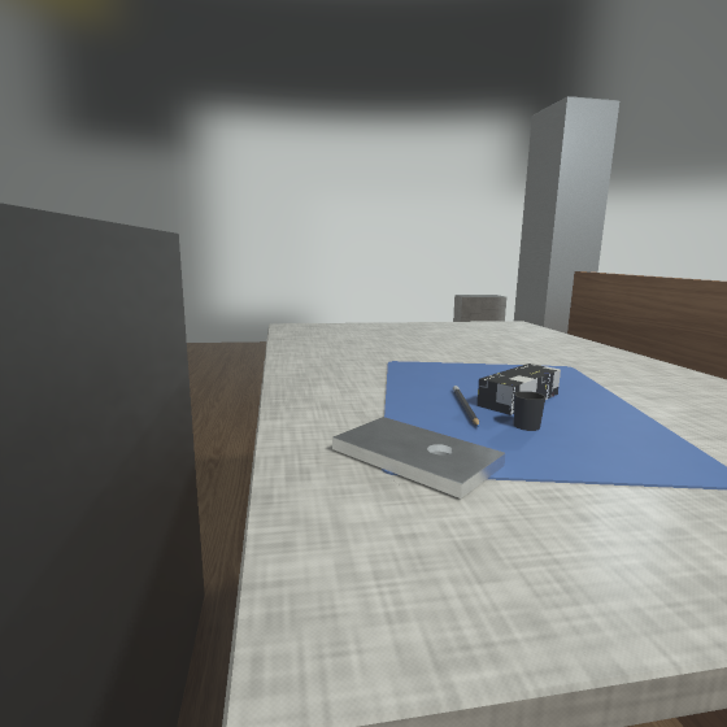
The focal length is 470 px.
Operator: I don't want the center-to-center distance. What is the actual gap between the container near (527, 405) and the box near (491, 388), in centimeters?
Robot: 1.8 cm
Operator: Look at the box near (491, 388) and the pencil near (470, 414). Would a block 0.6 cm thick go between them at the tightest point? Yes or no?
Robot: Yes
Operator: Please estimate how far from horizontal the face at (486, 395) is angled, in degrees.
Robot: 90 deg
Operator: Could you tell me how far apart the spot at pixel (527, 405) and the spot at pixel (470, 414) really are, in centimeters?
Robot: 6.1 cm
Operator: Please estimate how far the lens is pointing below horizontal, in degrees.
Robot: 13 deg
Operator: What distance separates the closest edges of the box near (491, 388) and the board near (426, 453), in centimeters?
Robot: 12.5 cm
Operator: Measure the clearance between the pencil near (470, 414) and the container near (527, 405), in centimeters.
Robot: 3.6 cm
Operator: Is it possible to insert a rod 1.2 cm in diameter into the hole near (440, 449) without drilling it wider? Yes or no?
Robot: Yes
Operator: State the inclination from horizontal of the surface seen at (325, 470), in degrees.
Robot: 0 deg
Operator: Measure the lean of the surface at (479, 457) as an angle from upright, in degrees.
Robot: 90 deg
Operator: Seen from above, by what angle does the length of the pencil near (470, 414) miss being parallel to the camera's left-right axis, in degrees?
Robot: 89 deg
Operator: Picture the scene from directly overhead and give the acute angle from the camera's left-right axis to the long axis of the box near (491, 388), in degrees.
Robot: 44 deg
